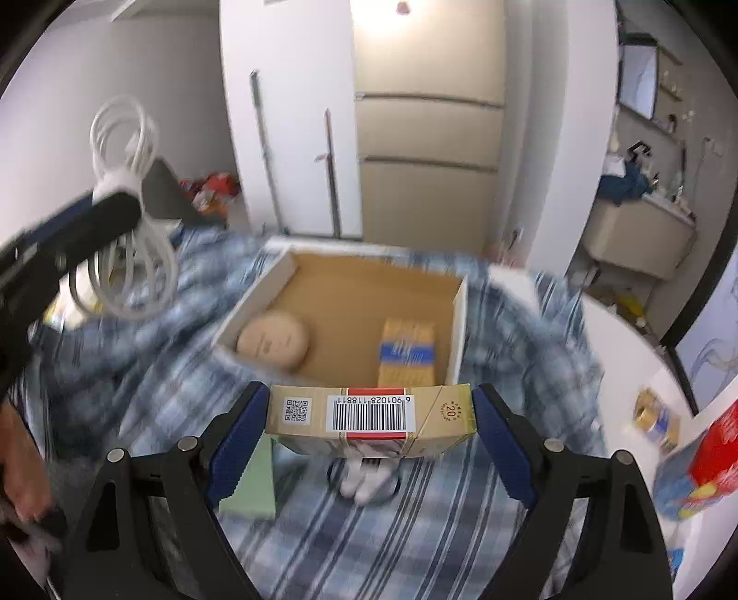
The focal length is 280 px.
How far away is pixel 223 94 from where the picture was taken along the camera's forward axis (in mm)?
2335

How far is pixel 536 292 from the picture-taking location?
1.253 feet

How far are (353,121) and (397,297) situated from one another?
4.462 feet

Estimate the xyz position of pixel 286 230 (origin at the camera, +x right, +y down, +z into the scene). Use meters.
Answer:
(-0.567, -0.547, 1.876)

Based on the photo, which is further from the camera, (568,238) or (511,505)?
(568,238)

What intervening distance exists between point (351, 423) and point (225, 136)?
3.75 metres

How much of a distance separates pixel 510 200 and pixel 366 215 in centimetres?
90.9

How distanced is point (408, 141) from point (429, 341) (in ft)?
2.85

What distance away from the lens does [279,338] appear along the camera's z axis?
0.30 m

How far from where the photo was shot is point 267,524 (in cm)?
17.5

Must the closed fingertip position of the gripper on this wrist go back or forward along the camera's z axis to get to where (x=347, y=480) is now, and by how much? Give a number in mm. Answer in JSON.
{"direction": "forward", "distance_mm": 61}

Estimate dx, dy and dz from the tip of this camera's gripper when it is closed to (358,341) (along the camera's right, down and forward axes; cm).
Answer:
(-1.2, 0.1, 18.7)

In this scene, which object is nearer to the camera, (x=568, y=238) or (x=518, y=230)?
(x=568, y=238)

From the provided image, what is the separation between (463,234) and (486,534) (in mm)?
1090

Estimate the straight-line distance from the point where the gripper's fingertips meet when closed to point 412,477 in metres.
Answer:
0.14

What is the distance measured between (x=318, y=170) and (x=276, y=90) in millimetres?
574

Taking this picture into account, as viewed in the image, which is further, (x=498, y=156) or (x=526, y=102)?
(x=526, y=102)

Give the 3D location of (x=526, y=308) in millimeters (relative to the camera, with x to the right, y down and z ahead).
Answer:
(186, 0, 296)

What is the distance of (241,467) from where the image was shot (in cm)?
7.6

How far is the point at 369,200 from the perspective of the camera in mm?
1086

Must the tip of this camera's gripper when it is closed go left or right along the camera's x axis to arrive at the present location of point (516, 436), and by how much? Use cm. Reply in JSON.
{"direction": "right", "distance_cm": 4.4}

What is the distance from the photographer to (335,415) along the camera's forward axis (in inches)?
4.15

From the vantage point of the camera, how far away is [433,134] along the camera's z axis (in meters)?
0.84

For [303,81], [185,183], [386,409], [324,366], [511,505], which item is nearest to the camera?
[386,409]

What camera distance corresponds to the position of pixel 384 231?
1169 millimetres

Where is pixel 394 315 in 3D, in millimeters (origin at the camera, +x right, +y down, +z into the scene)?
(32, 9, 342)

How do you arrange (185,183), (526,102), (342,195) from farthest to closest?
(185,183) > (342,195) > (526,102)
